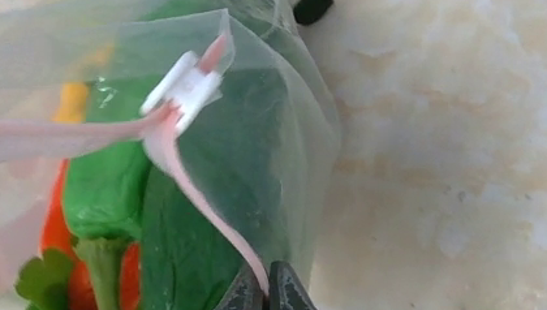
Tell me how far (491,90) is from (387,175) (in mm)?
62

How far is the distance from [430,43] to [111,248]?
0.182 metres

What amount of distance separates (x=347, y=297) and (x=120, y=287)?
0.390 feet

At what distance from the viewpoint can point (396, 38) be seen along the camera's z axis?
0.956 ft

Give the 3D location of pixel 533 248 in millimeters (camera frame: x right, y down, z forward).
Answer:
(110, 39, 232)

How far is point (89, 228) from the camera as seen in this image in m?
0.190

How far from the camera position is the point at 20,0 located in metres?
0.473

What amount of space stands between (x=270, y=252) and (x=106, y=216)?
60mm

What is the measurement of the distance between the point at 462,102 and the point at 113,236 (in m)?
0.169

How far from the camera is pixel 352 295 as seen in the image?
0.874 ft

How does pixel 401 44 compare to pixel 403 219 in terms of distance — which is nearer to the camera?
pixel 403 219

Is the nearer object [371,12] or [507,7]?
[507,7]

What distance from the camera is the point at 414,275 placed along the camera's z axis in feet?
0.833

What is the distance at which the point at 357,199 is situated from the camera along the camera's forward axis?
0.912ft

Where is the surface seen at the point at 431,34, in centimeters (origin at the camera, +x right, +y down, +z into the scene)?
(7.8, -5.9, 28.2)

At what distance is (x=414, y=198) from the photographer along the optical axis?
26.4 centimetres

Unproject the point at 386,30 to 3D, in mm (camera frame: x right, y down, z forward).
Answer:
(58, -64, 295)

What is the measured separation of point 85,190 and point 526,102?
19.0cm

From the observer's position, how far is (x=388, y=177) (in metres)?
0.273

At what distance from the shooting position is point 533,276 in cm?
22.9
